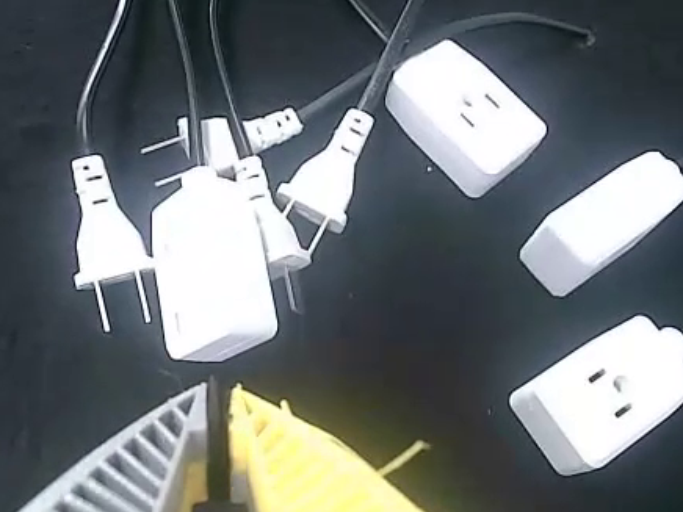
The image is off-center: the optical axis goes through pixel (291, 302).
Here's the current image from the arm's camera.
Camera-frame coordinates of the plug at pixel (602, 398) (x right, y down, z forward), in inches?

3.5, 1.1, 8.0

